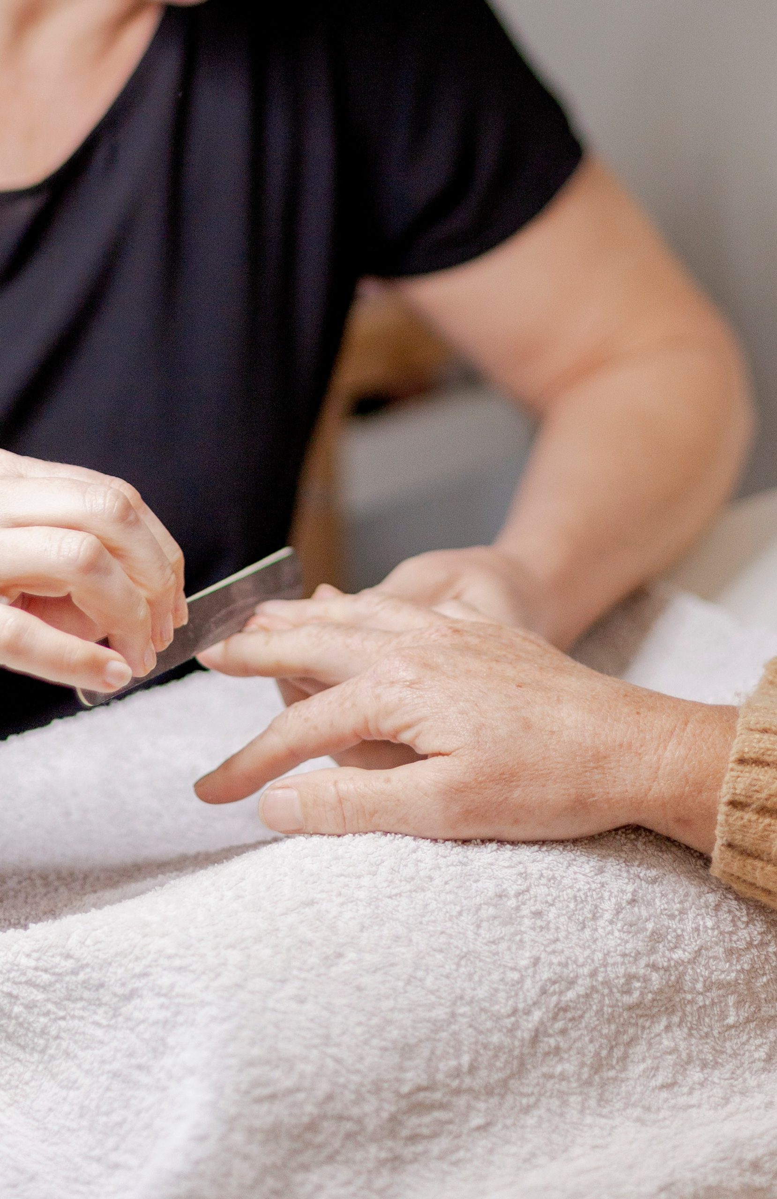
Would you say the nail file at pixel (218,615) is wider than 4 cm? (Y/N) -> N.
